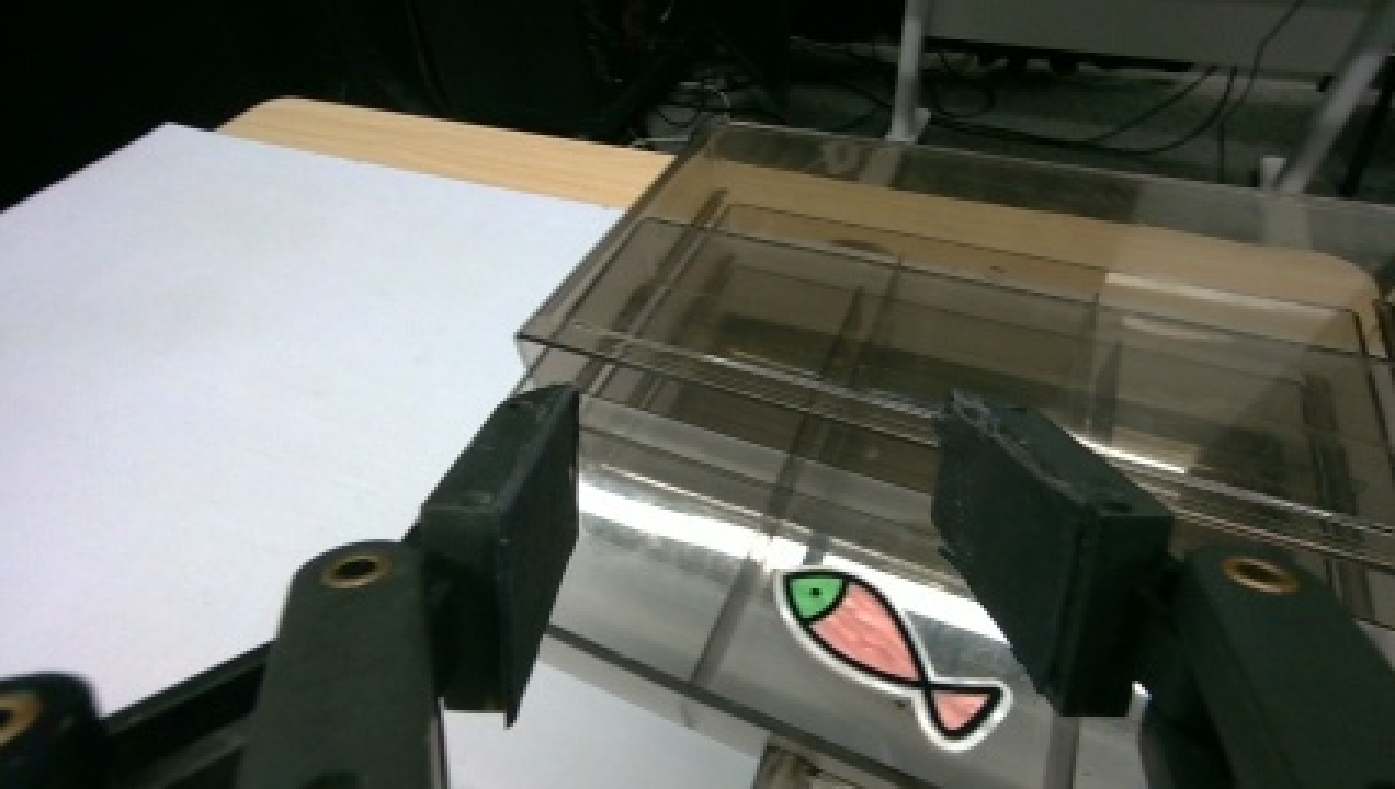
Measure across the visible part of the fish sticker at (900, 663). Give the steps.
Physical size ≈ 5.4 cm
Edges: (779, 572), (989, 729)
Apparent size = √((989 − 779)² + (729 − 572)²) = 262 px
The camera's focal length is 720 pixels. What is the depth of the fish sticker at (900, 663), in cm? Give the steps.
Distance from the camera = focal length × physical size ÷ apparent size = 720 × 5.4 ÷ 262 = 14.8 cm
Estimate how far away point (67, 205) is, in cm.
48.4
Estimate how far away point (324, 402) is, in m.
0.33
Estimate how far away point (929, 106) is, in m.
1.82
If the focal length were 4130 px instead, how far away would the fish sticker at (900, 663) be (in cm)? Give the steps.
Distance from the camera = focal length × physical size ÷ apparent size = 4130 × 5.4 ÷ 262 = 85.1 cm
